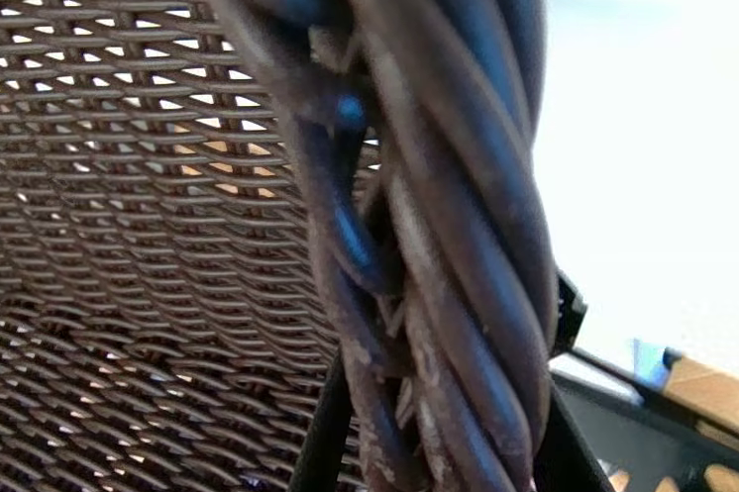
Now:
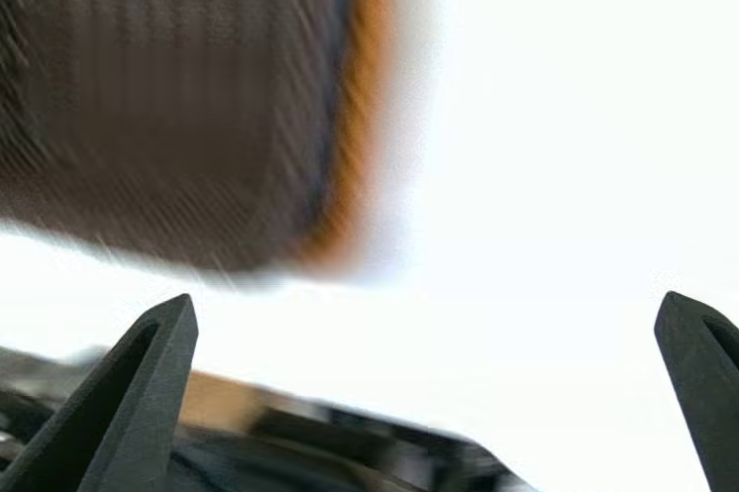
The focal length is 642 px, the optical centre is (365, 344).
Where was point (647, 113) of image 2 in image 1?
out of view
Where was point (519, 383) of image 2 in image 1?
[613, 178]
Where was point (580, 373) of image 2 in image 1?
[702, 172]
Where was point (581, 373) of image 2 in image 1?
[703, 172]
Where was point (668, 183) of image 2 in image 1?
out of view
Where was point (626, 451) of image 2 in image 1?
out of view
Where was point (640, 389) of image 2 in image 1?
out of view
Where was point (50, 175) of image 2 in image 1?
out of view
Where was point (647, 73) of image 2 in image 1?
out of view
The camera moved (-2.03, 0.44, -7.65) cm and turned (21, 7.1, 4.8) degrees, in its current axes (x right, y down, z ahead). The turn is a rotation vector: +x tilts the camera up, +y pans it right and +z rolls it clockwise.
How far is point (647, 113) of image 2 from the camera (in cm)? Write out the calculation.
Same point in image 1: out of view, so can't triangulate
Depth ≈ 33.4 cm
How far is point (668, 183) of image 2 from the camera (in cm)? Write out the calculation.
Same point in image 1: out of view, so can't triangulate
Depth ≈ 33.7 cm
